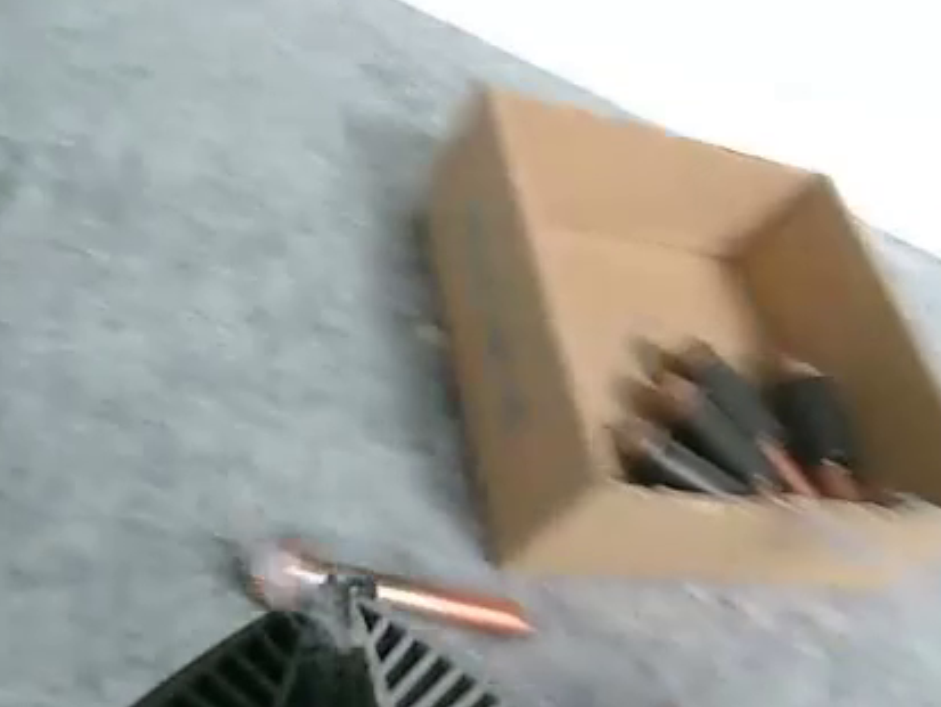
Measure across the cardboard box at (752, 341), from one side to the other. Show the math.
True size ≈ 15.9 cm
Opposite edges: (450, 328), (918, 349)
Size in pixels = √((918 − 450)² + (349 − 328)²) = 468 px
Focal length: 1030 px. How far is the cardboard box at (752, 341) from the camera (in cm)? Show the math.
Distance = focal length × true size ÷ size in pixels = 1030 × 15.9 ÷ 468 = 35.0 cm
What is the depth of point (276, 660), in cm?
11.9
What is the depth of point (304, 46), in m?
0.398
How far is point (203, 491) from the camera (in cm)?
26.0
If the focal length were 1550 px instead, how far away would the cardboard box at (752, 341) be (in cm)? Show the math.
Distance = focal length × true size ÷ size in pixels = 1550 × 15.9 ÷ 468 = 52.7 cm
